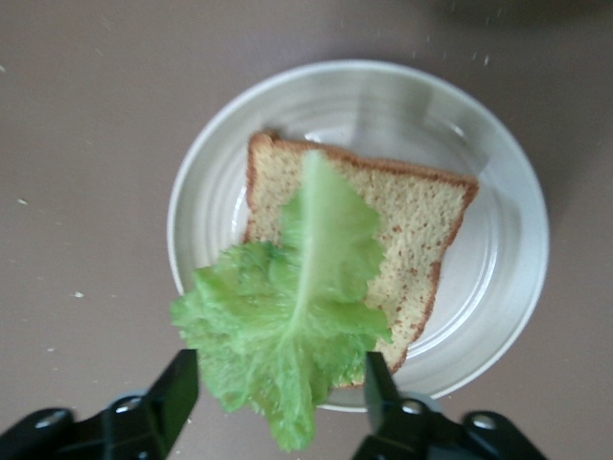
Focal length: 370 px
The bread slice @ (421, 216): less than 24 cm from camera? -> Yes.
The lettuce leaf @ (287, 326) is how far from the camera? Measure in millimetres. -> It's 190 mm away.
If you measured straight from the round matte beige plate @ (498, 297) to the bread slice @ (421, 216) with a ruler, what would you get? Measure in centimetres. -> Estimated: 6.6 cm.
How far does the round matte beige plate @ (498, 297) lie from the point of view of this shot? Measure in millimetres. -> The round matte beige plate @ (498, 297) sits about 202 mm away.
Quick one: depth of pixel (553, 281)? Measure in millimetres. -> The depth is 210 mm.
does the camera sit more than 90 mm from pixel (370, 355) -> Yes.
